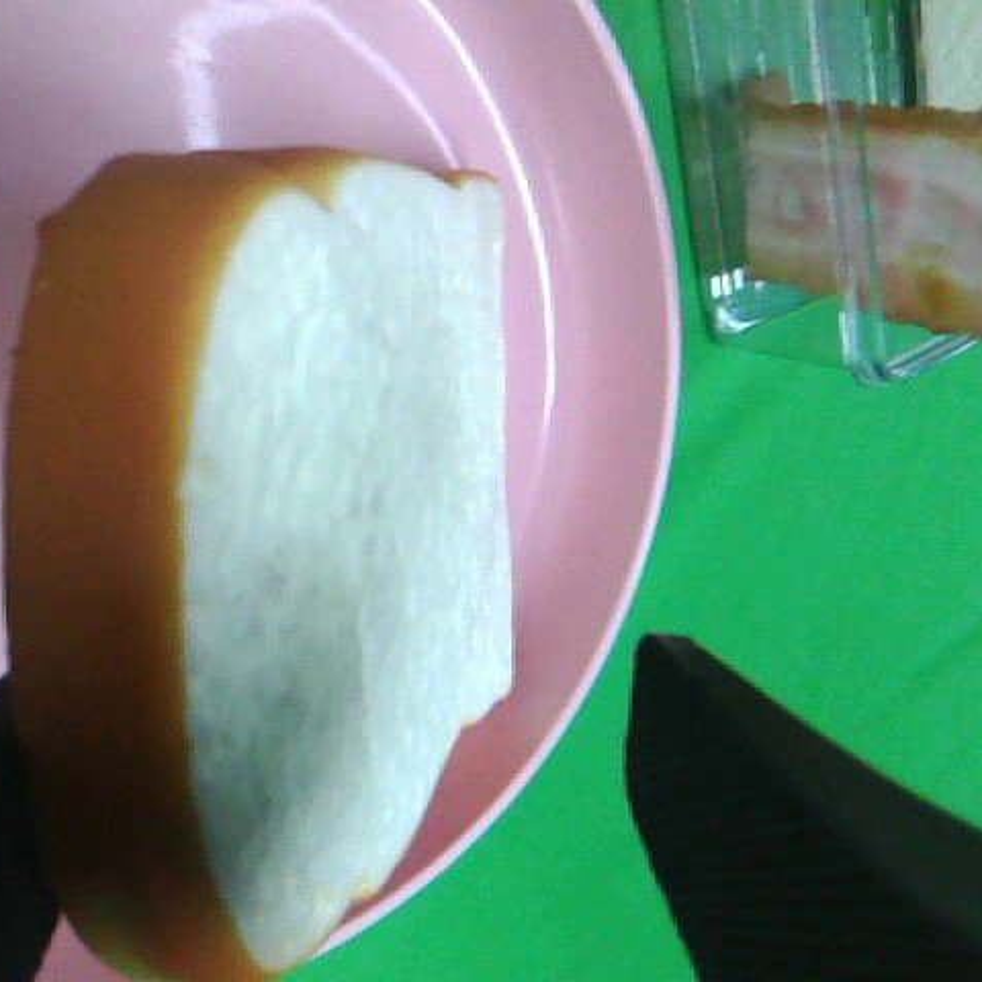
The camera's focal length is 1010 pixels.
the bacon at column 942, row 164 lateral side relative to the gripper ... right
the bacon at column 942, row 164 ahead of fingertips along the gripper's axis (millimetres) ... 99
